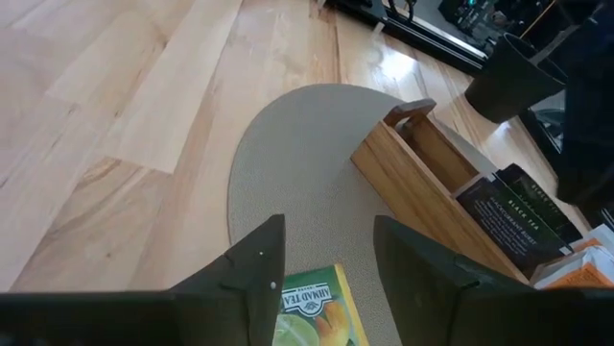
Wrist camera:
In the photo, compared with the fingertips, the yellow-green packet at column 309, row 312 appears lower.
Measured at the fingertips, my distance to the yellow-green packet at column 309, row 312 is 3.6 inches.
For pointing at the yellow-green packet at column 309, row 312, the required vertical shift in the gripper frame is down.
